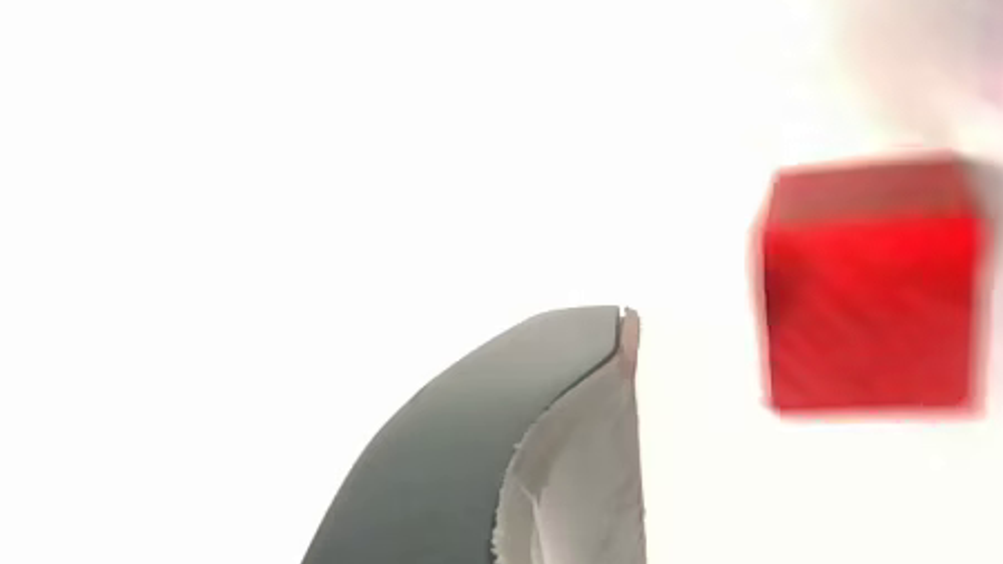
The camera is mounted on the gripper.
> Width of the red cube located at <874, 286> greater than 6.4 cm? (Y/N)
N.
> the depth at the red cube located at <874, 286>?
Roughly 16.1 cm.
